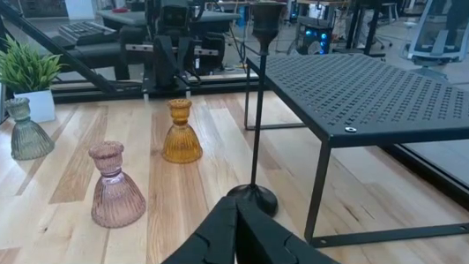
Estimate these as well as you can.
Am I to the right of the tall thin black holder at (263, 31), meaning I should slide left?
no
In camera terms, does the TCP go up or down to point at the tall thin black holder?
up
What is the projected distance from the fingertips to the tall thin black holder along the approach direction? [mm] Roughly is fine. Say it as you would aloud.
one hundred eighty-five millimetres
